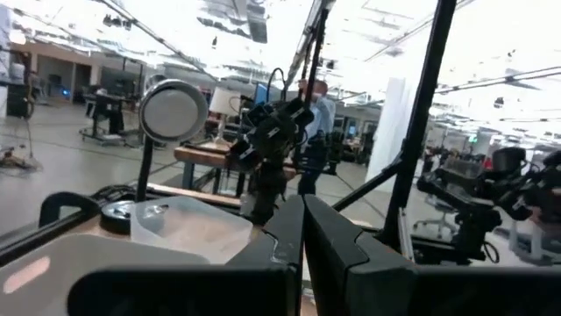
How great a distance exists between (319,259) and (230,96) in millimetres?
2441

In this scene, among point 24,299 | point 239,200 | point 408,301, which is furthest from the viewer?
point 239,200

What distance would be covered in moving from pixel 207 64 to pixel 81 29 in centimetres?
186.3

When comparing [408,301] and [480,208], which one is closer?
[408,301]

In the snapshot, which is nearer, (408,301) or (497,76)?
(408,301)

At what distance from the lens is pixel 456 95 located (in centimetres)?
407.5

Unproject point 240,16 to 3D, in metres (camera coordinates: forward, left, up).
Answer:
(4.177, 0.619, 2.129)

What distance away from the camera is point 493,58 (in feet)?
12.499

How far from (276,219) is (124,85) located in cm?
519.1

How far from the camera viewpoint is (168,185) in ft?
6.924

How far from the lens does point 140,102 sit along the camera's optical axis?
48.8 centimetres

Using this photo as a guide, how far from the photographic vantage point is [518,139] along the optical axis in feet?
12.392

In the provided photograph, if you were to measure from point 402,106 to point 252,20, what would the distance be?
257.0 cm

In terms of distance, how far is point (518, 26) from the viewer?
327.9 cm

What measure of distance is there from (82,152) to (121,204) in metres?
4.541

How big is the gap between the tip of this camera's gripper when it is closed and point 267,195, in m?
0.661

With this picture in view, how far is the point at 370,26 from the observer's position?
4157 millimetres

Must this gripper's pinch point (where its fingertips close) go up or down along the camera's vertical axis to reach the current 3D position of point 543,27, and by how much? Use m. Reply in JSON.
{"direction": "up", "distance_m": 1.500}

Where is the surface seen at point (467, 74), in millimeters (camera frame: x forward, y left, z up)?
(4006, -2638, 1227)

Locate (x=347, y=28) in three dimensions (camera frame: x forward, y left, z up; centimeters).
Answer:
(427.9, -98.5, 199.5)

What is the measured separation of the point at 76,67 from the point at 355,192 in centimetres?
519.8

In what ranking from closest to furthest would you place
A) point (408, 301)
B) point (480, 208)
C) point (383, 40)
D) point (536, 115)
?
point (408, 301)
point (480, 208)
point (536, 115)
point (383, 40)

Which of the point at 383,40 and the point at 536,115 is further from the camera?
the point at 383,40

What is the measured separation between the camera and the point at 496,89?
3877 mm

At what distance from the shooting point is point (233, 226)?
0.550 metres

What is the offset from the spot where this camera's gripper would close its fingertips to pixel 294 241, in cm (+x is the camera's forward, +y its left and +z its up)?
(-4.2, 0.7, 0.0)

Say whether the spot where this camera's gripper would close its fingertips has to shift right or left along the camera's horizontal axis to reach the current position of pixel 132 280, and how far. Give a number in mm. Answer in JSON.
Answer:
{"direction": "left", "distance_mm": 28}
